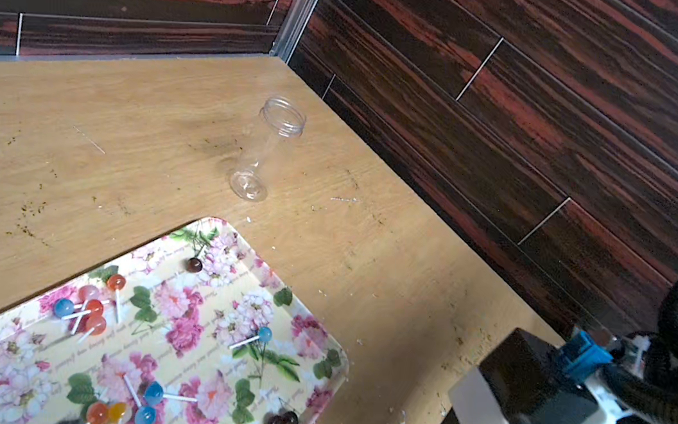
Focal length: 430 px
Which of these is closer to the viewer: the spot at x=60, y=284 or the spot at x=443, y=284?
The spot at x=60, y=284

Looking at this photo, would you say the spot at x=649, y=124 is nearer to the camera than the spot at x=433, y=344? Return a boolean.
False

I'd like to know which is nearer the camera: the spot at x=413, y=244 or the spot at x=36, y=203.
The spot at x=36, y=203

